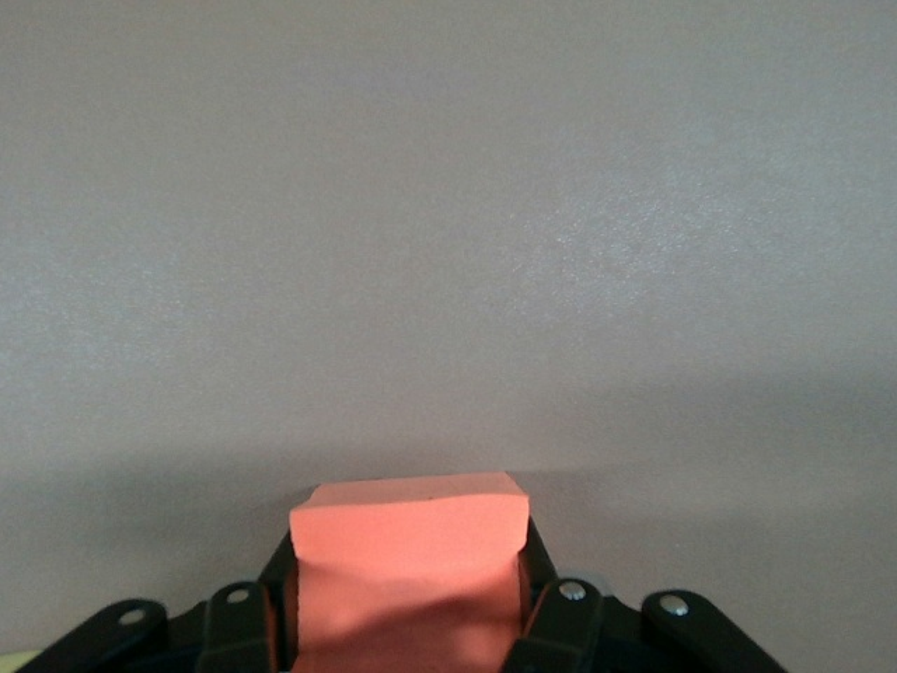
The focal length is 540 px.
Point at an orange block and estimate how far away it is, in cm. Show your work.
Pixel: (409, 582)
Edge pixels: (300, 572), (517, 572)
Apparent span = 517 - 300 = 217 px
Actual span ≈ 5.3 cm
Depth = focal length × actual span / apparent span = 540 × 5.3 / 217 = 13.2 cm
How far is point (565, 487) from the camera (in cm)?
19.0
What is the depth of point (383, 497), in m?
0.141
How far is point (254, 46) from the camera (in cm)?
19.7
